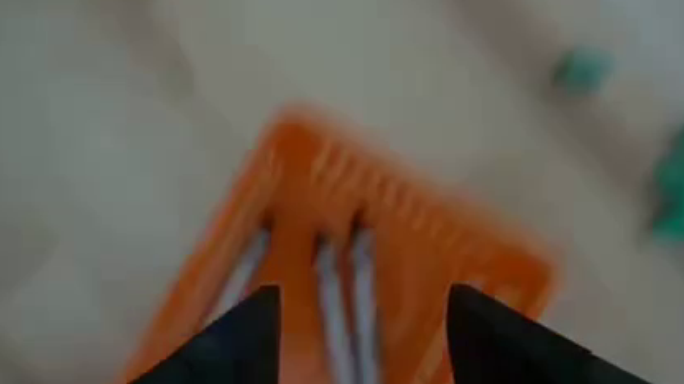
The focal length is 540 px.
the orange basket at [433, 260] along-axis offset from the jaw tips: 11.6 cm
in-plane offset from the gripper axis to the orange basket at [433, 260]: Right: 4.1 cm, down: 4.7 cm
